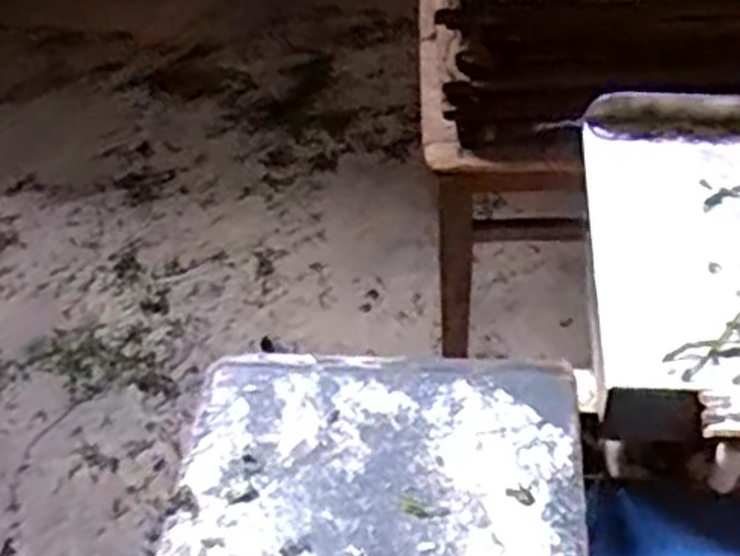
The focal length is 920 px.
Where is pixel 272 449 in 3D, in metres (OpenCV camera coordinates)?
(-0.048, 0.085, 0.481)

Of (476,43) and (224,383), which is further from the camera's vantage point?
(476,43)

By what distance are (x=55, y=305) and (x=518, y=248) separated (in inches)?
34.97

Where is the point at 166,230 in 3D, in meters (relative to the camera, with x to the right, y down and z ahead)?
(-0.416, -0.101, 1.925)

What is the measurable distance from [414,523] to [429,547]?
1.4 centimetres

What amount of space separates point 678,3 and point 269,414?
2.823 feet

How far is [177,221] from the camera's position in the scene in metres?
1.935

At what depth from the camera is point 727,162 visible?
58.9 centimetres

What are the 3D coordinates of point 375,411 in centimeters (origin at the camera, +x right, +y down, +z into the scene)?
(0.4, 6.9, 49.2)

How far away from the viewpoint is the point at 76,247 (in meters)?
1.932

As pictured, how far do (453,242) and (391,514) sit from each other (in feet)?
2.876

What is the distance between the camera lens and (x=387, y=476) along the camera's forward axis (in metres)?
0.467

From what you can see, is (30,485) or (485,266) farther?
(485,266)

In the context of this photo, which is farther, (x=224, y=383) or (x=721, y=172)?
(x=721, y=172)

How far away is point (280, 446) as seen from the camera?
481mm

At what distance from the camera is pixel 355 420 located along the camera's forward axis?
0.489 metres

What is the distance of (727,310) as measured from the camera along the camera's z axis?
511 millimetres

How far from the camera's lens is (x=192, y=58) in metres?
2.434

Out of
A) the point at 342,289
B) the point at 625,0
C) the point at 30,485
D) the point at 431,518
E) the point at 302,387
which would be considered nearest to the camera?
the point at 431,518

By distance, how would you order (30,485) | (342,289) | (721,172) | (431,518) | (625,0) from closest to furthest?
(431,518)
(721,172)
(625,0)
(30,485)
(342,289)

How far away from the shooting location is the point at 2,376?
5.582 ft

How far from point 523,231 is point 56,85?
1.554m

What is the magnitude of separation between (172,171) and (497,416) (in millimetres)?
1640
